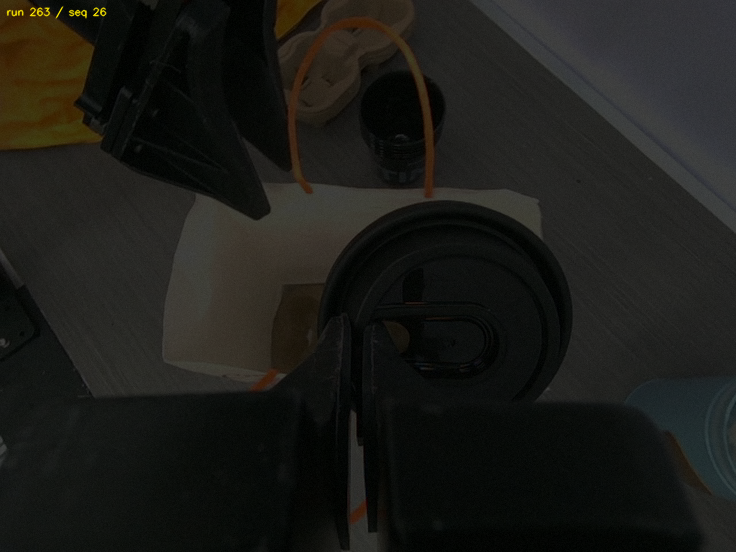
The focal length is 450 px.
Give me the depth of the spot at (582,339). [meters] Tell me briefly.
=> 0.507 meters, roughly.
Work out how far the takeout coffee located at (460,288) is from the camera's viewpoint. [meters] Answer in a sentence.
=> I'd estimate 0.143 meters.
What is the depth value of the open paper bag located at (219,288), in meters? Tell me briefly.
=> Approximately 0.295 meters.
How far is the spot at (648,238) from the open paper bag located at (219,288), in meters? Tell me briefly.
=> Roughly 0.497 meters.
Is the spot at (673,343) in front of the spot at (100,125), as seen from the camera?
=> nope
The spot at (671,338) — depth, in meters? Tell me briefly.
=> Estimated at 0.504 meters.
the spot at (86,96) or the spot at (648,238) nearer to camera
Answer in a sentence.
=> The spot at (86,96) is nearer the lens.
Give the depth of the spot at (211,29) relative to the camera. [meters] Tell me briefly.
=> Estimated at 0.170 meters.
